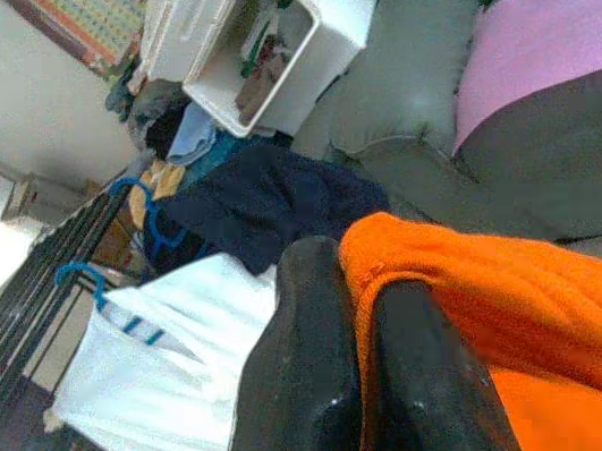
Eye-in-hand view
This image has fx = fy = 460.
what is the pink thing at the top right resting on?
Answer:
it's resting on the grey sofa.
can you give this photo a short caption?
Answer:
a gripper holds up a bright piece of fabric in a room cluttered with laundry and a sofa.
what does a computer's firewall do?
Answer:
it filters network traffic and blocks connections that aren't allowed.
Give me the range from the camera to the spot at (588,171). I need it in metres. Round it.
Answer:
0.74
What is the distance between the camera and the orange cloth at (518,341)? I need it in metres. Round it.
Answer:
0.09
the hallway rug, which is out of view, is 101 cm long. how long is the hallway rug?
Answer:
the hallway rug is 101 cm long.
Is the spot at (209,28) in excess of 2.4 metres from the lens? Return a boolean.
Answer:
False
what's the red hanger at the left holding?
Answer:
the hanger at the left is actually blue, and it has a white garment on it.
